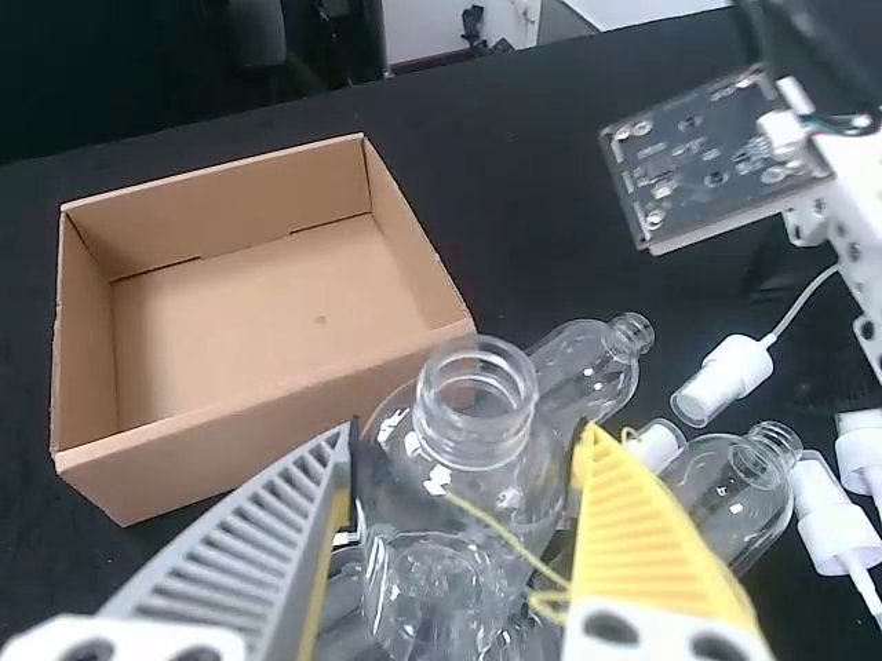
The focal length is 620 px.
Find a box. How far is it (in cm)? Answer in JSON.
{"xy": [277, 441], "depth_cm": 24.3}
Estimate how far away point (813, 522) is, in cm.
22.6
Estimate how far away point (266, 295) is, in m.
0.339
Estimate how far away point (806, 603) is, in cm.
22.2
